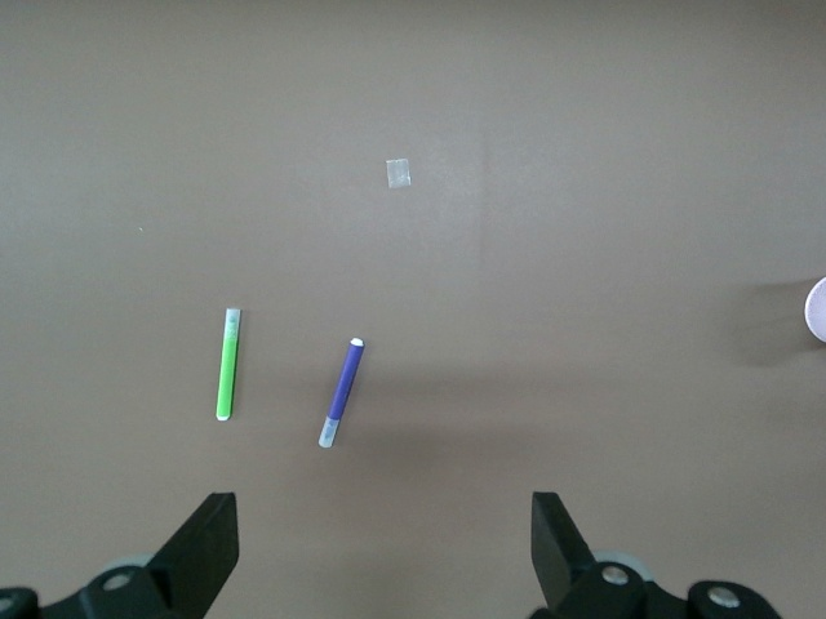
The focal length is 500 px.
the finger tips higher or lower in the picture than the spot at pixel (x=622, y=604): higher
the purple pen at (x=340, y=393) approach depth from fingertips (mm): 406
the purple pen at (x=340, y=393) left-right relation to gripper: left
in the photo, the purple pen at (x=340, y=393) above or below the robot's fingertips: above
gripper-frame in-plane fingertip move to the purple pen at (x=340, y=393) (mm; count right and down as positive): [-79, 64]
